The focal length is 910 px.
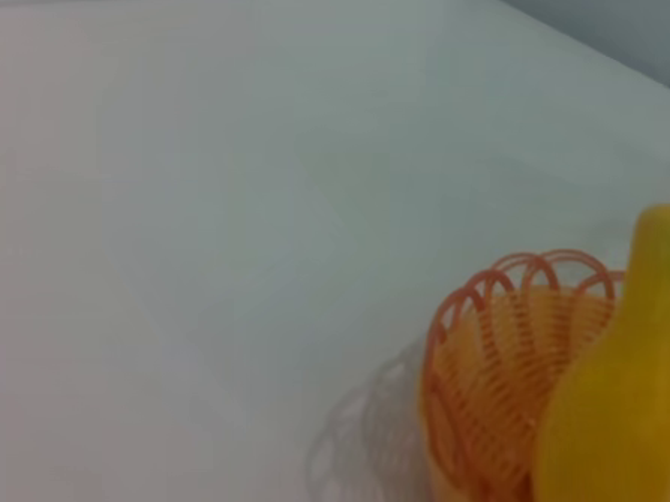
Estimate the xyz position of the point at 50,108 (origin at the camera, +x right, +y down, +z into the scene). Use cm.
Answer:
(-13.5, -6.8, 44.2)

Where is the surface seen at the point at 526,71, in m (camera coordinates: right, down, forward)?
(0.161, -0.151, 0.758)

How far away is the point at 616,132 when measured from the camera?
2.286 feet

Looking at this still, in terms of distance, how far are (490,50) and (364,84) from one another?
0.21 meters

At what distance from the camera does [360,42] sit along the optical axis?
67.6 cm

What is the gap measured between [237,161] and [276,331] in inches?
5.19

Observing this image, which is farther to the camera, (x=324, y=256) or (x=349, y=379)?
(x=324, y=256)

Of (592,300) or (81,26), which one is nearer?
(592,300)

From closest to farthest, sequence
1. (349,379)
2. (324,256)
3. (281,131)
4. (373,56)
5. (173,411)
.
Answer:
(173,411) → (349,379) → (324,256) → (281,131) → (373,56)

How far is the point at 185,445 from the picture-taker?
0.29m

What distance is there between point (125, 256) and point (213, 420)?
89 millimetres

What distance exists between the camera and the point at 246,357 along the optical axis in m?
0.34

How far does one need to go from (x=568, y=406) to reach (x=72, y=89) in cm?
33.3

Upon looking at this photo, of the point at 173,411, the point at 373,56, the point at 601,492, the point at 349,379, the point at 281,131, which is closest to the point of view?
the point at 601,492

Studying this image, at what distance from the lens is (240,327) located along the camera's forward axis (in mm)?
350

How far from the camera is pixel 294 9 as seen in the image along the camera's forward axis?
0.69m

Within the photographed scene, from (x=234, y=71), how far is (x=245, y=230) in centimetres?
17.7

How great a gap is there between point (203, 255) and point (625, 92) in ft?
1.79

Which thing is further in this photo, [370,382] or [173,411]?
[370,382]

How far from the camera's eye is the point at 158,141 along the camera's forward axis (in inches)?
17.67

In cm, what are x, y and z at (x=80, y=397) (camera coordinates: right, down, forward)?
(-8.0, 4.6, 29.5)

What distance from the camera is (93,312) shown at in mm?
330

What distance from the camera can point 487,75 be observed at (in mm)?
713
